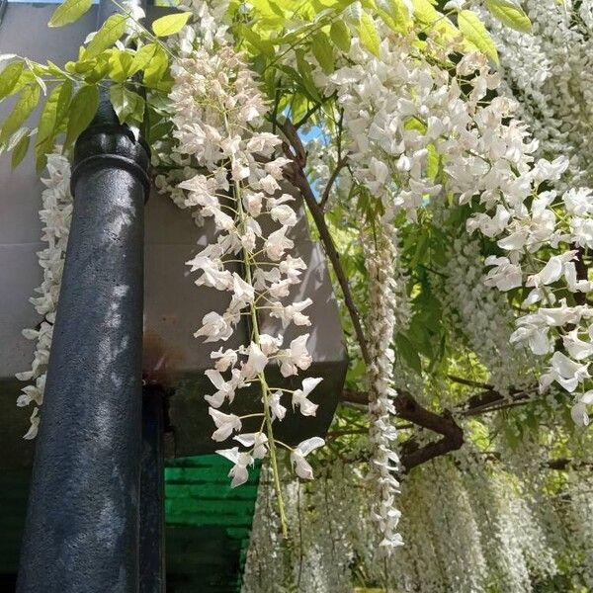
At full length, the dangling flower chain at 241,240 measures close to 29.1 cm.
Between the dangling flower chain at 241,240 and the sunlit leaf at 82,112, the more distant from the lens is the sunlit leaf.
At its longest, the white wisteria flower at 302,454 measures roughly 2.2 cm.
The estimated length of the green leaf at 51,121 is 6.6 cm.
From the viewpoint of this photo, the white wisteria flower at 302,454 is 57.6 cm away.
